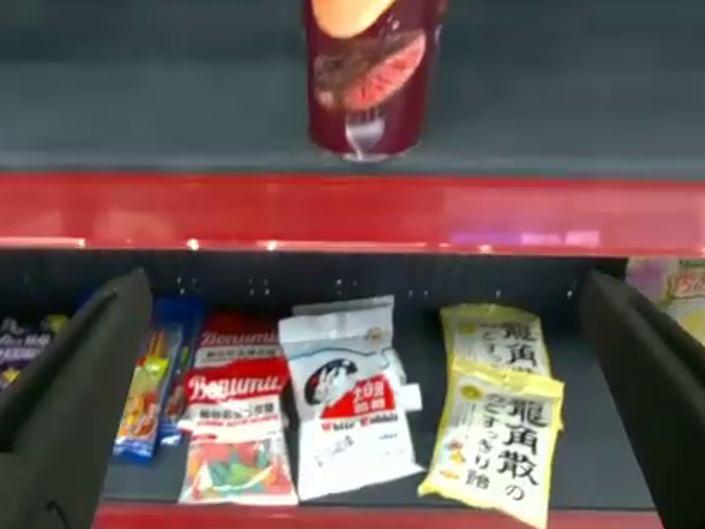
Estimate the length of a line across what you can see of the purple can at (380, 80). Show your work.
Physical span: about 6.0 cm
Endpoints: (308, 80), (428, 80)
Span in the image = 428 - 308 = 120 px
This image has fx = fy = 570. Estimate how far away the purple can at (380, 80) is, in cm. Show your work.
Distance from the camera = focal length * physical span / span in the image = 570 * 6.0 / 120 = 28.5 cm
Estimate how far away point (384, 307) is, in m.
0.717
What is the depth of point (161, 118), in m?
0.343
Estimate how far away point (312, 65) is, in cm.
28.5
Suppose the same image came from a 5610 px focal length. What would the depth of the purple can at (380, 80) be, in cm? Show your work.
Distance from the camera = focal length * physical span / span in the image = 5610 * 6.0 / 120 = 280.5 cm
